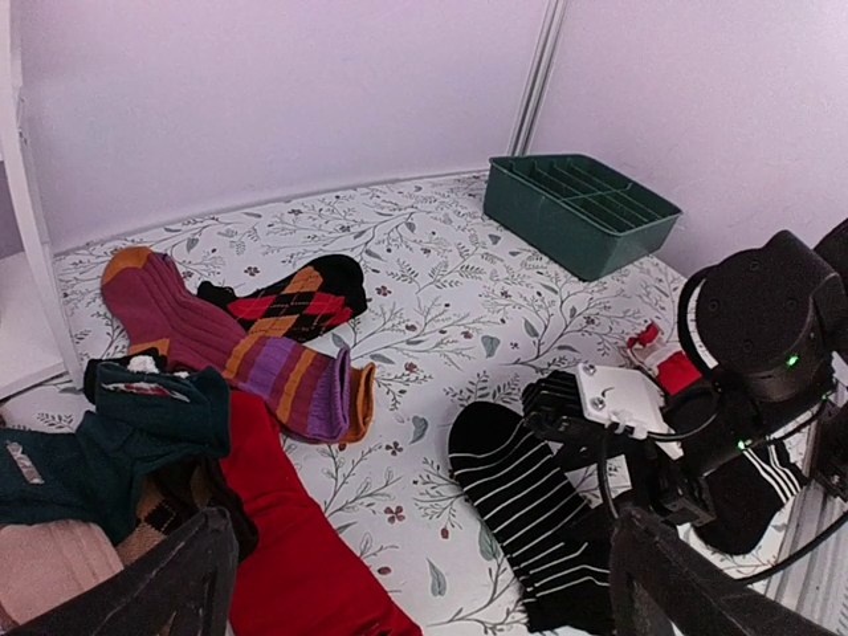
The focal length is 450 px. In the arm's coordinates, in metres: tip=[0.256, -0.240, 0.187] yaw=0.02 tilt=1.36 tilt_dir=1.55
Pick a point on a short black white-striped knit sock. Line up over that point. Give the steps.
Short black white-striped knit sock: pixel (508, 471)
Spot straight below the gripper: below the image
Error right in the image: about 0.100 m
Error up in the image: about 0.135 m
Image right, in the arm's axes = (cos(yaw), sin(yaw)) = (cos(0.02), sin(0.02)) = (1.000, 0.020)
Image up, in the arm's axes = (-sin(yaw), cos(yaw)) = (-0.020, 1.000)
Move = error right * image right + error up * image up = 0.100 * (1.000, 0.020) + 0.135 * (-0.020, 1.000) = (0.097, 0.137) m
Goal = tip + move = (0.256, -0.240) + (0.097, 0.137) = (0.353, -0.103) m
Length of the move = sqrt(0.097^2 + 0.137^2) = 0.168 m
Lined up before the move (within 0.02 m)? 0.168 >= 0.02, so no
